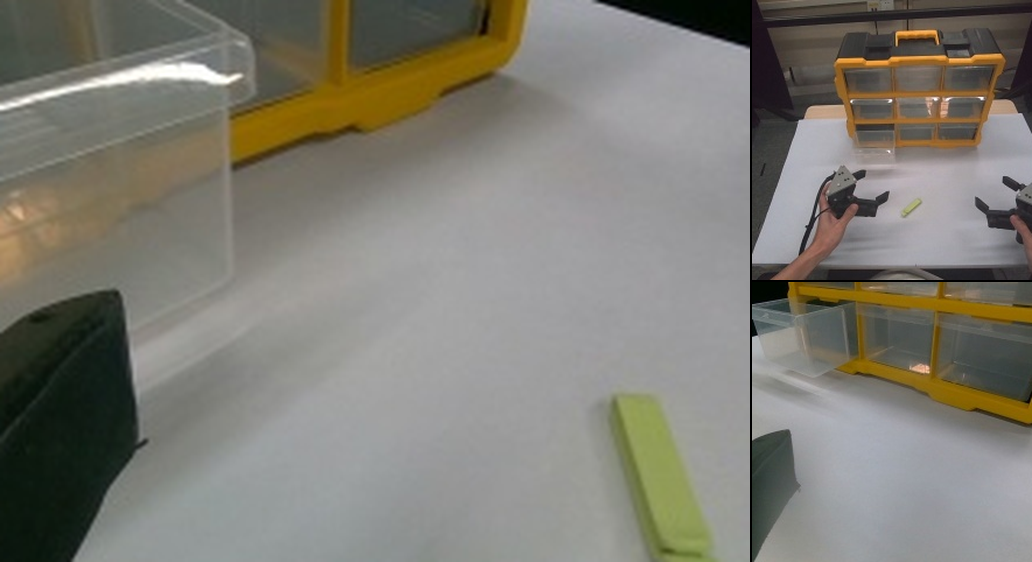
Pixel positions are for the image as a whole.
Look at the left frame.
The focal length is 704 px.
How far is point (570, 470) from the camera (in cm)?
20.3
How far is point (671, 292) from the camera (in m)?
0.27
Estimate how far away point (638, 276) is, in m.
0.28
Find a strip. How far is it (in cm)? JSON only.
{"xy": [667, 496], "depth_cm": 18.8}
